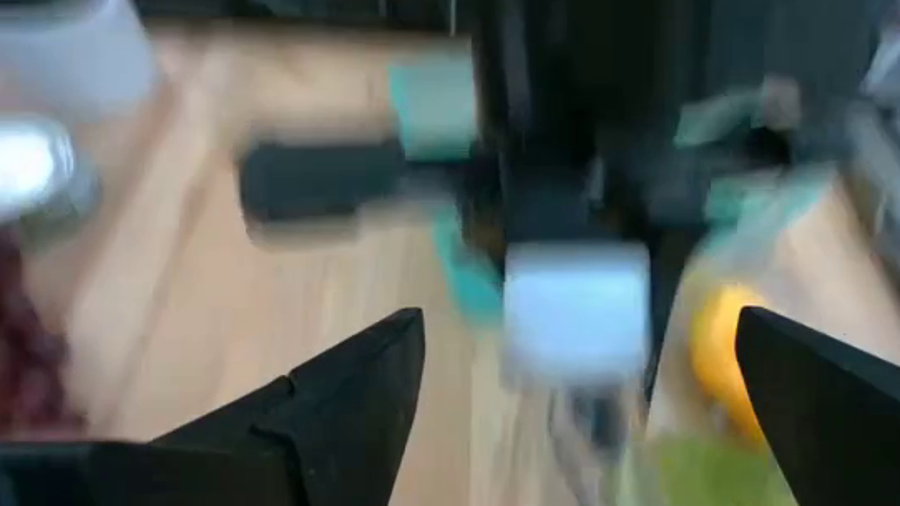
To line the gripper up with the small can @ column 47, row 183, it needs to move 30.5 centimeters left.
The gripper's remaining advance to be level with the white cap @ column 578, row 284 is 2.3 centimeters.
The axial distance from the jaws to the small can @ column 47, row 183 is 21.8 centimeters.
